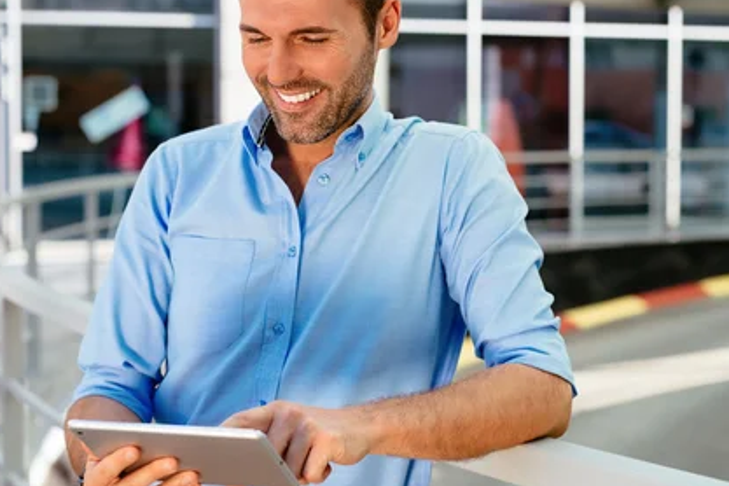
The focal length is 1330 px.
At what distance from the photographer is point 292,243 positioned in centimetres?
155

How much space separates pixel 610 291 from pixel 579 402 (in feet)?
13.5

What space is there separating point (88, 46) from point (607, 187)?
204 inches

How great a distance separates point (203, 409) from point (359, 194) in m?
0.32

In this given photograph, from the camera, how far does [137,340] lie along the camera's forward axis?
162 centimetres

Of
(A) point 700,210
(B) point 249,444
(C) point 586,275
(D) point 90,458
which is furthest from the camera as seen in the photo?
(A) point 700,210

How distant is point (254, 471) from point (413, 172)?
45 centimetres

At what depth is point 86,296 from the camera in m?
6.77

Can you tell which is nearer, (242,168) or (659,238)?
(242,168)

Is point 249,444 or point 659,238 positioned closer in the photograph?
point 249,444

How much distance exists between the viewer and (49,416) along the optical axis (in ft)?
7.89

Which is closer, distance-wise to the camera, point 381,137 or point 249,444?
point 249,444

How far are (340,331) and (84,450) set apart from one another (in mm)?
310

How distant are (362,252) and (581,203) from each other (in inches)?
421

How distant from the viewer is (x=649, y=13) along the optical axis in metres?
13.6

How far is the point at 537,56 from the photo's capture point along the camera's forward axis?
44.0ft

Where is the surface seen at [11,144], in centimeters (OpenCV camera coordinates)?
(-325, -91, 1238)

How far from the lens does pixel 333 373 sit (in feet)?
5.01

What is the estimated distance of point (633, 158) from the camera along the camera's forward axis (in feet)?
35.8

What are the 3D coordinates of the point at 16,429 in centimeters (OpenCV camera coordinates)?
(-80, 43, 311)

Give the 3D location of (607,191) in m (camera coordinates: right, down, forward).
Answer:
(2.41, -0.51, 13.15)

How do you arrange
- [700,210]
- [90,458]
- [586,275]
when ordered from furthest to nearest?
[700,210] → [586,275] → [90,458]

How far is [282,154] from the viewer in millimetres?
1642
